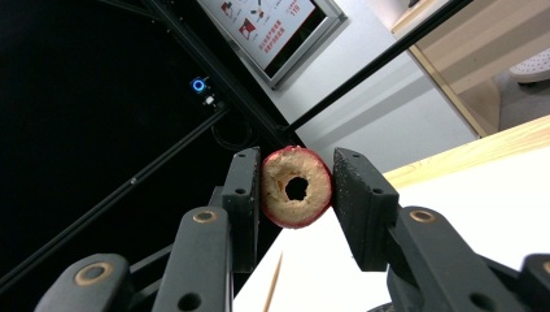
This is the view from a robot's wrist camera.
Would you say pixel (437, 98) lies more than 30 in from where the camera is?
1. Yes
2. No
1
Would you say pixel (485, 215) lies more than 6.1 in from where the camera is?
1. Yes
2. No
1
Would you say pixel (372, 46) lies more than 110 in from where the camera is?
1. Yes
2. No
2
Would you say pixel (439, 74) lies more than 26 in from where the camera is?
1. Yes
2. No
1
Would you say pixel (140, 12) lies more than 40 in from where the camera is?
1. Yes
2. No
1
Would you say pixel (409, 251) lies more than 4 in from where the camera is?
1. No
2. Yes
1
